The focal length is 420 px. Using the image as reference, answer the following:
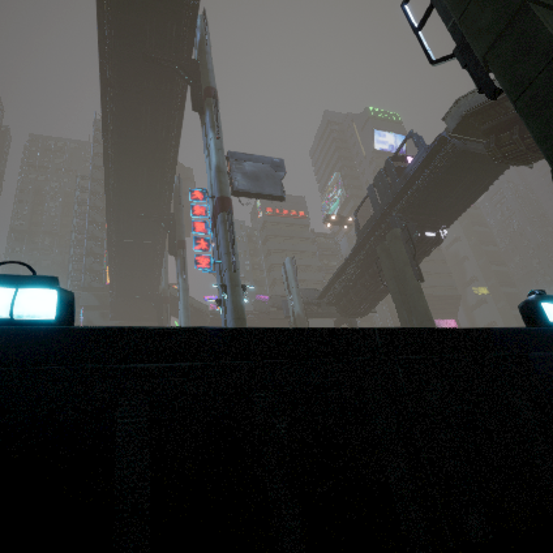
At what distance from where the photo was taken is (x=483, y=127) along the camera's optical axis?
2206cm

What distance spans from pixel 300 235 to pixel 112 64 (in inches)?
1942

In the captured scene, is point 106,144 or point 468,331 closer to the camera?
point 468,331

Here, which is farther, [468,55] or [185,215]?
[185,215]

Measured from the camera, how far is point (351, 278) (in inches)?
1322

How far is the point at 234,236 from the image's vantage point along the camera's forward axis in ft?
65.9

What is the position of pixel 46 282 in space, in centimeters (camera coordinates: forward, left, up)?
(308, 168, -5)

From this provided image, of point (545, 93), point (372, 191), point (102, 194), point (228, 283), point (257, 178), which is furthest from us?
point (102, 194)

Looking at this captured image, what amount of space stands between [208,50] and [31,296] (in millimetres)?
30351

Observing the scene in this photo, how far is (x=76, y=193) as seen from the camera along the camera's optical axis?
240ft

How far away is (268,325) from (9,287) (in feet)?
188

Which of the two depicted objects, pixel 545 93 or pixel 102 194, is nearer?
pixel 545 93

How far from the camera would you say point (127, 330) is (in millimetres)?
3054

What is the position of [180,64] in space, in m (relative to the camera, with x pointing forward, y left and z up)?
(28.69, 6.26, 13.77)

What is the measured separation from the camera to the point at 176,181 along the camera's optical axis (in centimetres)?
4294

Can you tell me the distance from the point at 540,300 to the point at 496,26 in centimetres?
358

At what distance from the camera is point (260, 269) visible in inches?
2849

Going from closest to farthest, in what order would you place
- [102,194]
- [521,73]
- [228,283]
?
[521,73], [228,283], [102,194]

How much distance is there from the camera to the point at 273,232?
242 feet

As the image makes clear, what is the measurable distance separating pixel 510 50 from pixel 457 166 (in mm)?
20736

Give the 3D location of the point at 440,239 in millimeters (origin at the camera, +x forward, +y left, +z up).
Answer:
(28442, -11127, 2441)

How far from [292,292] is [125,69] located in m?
22.4

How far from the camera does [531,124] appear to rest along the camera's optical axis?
504 centimetres
